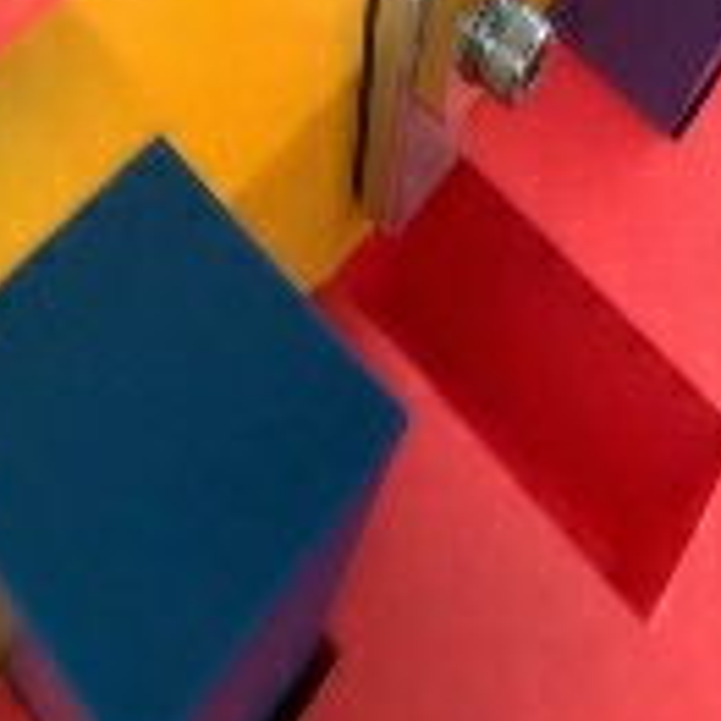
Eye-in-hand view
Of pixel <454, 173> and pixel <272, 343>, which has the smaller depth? Pixel <272, 343>.
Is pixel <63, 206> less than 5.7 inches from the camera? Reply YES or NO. YES.
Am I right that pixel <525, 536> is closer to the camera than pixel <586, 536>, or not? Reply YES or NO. YES.
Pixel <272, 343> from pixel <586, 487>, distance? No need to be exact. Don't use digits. Five inches.
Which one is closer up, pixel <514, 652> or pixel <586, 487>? Pixel <514, 652>.
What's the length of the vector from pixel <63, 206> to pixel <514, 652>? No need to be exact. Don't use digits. Three inches.
